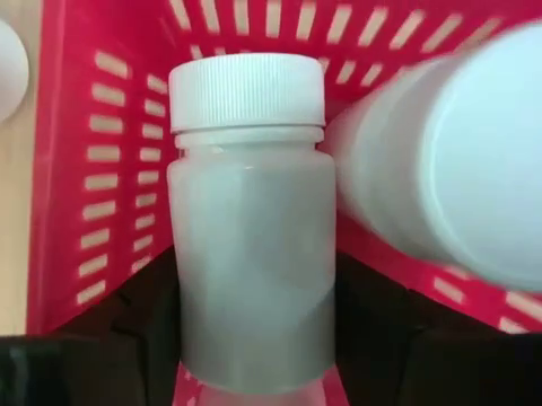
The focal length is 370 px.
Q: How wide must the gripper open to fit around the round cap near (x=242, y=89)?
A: 1.4 cm
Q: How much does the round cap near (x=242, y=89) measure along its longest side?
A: 3.2 cm
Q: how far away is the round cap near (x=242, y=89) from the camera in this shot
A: 7.0 cm
